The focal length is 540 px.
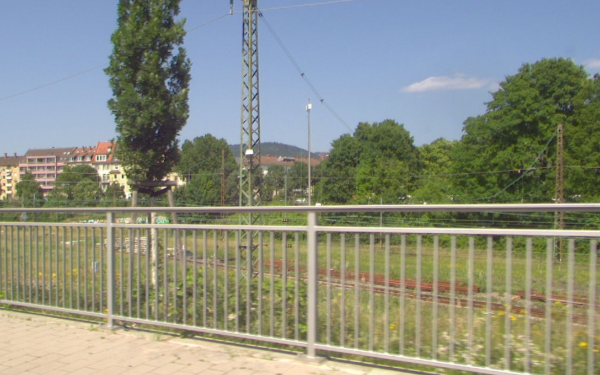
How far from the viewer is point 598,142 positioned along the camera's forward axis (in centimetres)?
7225

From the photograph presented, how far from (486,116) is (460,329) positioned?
53288 mm

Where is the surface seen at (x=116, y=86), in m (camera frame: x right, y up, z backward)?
(-2.70, 1.43, -7.68)

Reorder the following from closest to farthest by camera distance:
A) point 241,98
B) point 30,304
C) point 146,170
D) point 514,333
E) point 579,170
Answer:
point 30,304 < point 146,170 < point 241,98 < point 514,333 < point 579,170

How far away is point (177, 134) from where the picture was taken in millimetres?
7942

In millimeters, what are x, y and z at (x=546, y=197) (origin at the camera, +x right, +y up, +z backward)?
(33507, -1456, -80375)

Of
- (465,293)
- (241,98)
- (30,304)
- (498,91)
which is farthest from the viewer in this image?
(498,91)

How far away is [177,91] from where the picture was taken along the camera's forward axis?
8.11 m

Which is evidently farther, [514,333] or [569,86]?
[569,86]

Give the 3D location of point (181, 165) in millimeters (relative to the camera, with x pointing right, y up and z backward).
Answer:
(-1833, 324, -8124)

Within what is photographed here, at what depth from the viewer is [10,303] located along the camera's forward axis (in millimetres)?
6540

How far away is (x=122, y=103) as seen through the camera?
750 cm

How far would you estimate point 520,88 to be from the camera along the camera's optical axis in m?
79.4

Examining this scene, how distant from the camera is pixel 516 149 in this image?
78533mm

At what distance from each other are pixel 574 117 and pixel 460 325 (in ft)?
179

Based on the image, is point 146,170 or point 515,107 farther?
point 515,107

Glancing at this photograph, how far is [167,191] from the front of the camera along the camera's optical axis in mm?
7865

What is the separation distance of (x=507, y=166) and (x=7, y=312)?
76.9 metres

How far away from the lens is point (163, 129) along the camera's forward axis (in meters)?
7.65

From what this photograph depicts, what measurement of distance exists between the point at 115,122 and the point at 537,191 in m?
77.4

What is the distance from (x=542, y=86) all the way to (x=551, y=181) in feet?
41.8

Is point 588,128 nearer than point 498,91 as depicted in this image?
Yes

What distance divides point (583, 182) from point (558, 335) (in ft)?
150
